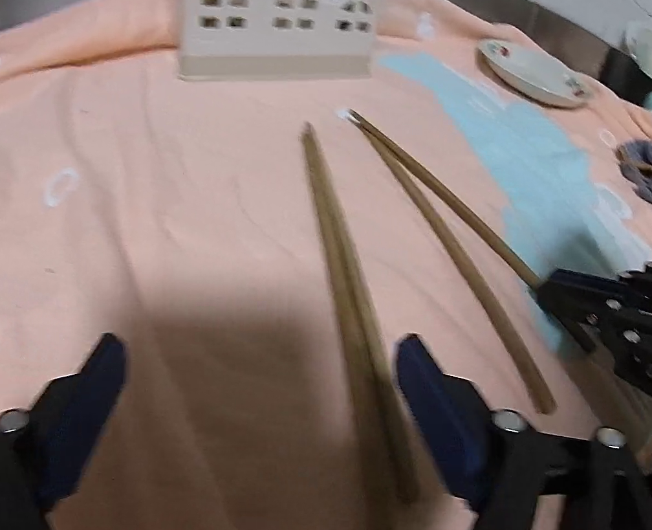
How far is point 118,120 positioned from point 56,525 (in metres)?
0.25

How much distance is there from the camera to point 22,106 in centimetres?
23.1

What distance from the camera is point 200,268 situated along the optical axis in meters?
0.18

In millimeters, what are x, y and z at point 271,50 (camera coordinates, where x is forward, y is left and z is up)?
(307, 42, 184)

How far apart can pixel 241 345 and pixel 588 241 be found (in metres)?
0.27

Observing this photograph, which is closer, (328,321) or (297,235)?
(328,321)

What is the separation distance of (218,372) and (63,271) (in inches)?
3.46

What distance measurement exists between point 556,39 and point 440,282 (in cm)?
65.6

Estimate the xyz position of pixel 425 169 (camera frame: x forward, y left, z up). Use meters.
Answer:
(0.271, -0.072, 0.066)

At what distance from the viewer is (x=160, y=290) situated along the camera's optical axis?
162mm

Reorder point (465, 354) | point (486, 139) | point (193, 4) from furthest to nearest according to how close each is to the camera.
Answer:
point (486, 139)
point (193, 4)
point (465, 354)

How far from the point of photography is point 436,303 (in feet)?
0.63

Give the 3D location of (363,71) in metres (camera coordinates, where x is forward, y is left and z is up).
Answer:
(0.366, -0.043, 0.191)

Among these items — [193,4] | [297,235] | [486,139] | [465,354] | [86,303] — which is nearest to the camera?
[86,303]

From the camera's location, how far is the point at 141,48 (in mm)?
319

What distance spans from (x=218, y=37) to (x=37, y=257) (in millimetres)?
232

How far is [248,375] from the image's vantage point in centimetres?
14.8

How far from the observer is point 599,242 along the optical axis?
263 mm

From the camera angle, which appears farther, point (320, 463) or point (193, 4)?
point (193, 4)

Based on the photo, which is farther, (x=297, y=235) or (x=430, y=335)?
(x=297, y=235)

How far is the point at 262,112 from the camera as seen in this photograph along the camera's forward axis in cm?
28.0

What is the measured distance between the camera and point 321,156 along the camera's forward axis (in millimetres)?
253

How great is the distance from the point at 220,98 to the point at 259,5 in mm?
86
